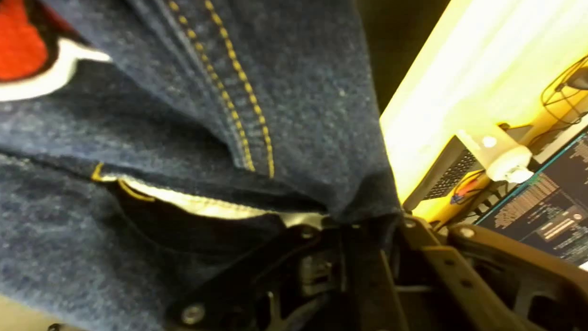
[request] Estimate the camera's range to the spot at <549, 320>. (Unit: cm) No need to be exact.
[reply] Close to 10 cm.
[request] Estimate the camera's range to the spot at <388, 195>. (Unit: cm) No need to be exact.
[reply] Close to 13 cm.
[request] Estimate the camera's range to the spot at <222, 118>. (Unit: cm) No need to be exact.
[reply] Close to 11 cm.
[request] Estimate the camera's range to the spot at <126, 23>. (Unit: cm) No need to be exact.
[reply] Close to 10 cm.
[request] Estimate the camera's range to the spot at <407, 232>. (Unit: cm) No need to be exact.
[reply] Close to 12 cm.
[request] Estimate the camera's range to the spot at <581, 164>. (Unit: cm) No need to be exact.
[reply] Close to 89 cm.
